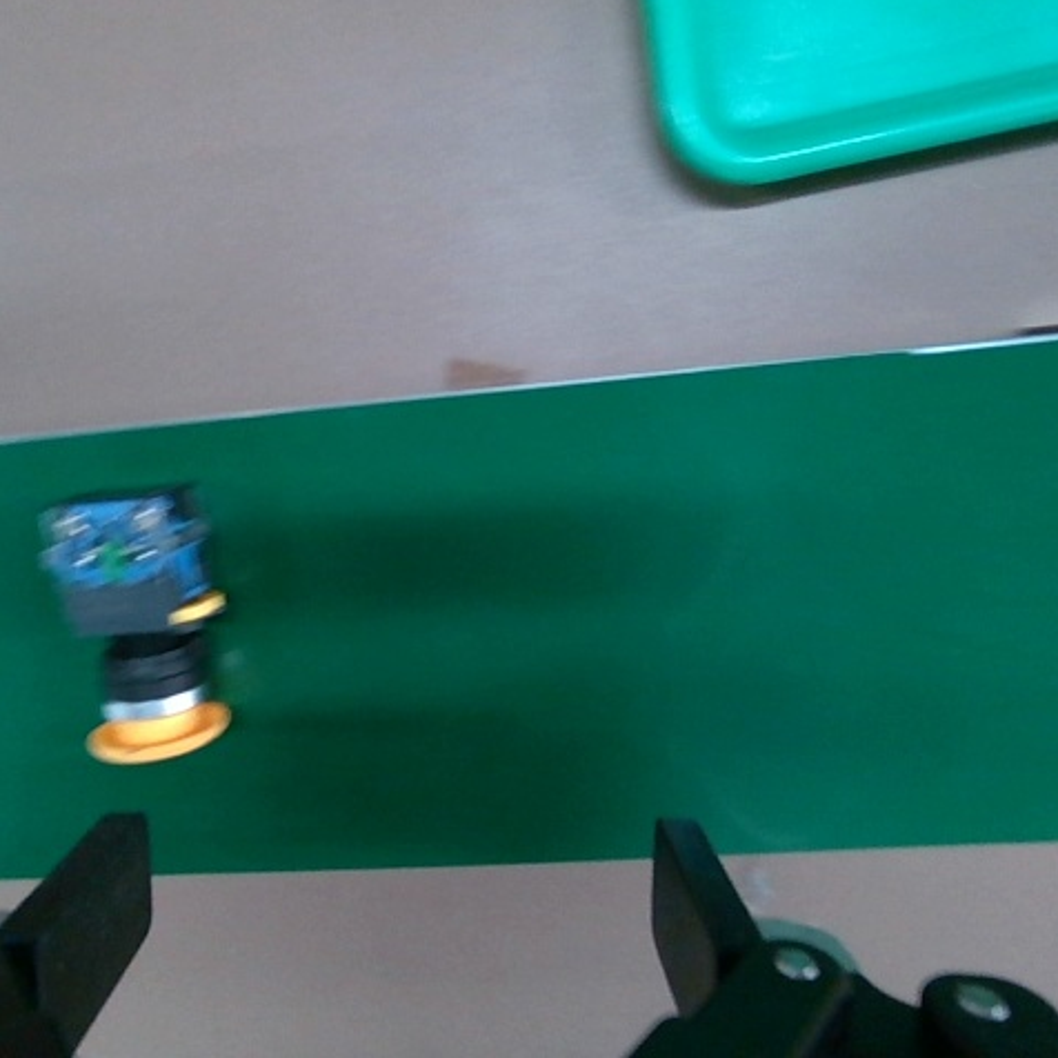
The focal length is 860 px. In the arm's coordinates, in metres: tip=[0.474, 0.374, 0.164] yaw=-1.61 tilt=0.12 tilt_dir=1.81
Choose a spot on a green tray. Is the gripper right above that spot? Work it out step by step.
Green tray: pixel (903, 81)
Where the gripper would land: (463, 678)
Error right in the image: about 0.141 m
Error up in the image: about 0.187 m
Image right, in the arm's axes = (cos(yaw), sin(yaw)) = (cos(-1.61), sin(-1.61)) = (-0.039, -0.999)
Image up, in the arm's axes = (-sin(yaw), cos(yaw)) = (0.999, -0.039)
Move = error right * image right + error up * image up = 0.141 * (-0.039, -0.999) + 0.187 * (0.999, -0.039) = (0.181, -0.148) m
Target = tip + move = (0.474, 0.374) + (0.181, -0.148) = (0.655, 0.226) m
Length of the move = sqrt(0.181^2 + (-0.148)^2) = 0.234 m
Lined up (within 0.02 m)? 0.234 >= 0.02, so no
